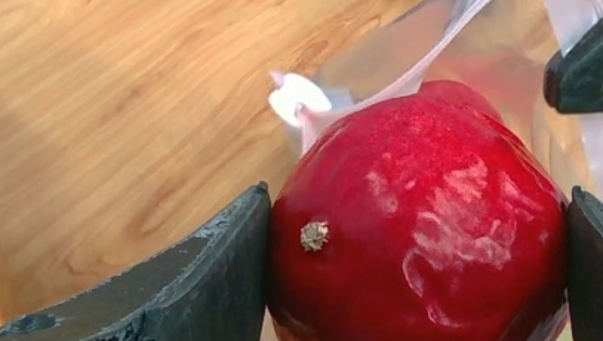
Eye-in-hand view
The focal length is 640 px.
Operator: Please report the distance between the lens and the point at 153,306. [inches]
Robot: 3.4 in
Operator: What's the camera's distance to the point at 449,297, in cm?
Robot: 11.5 cm
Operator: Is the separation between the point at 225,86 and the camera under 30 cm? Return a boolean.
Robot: False
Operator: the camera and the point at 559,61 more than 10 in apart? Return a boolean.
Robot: False
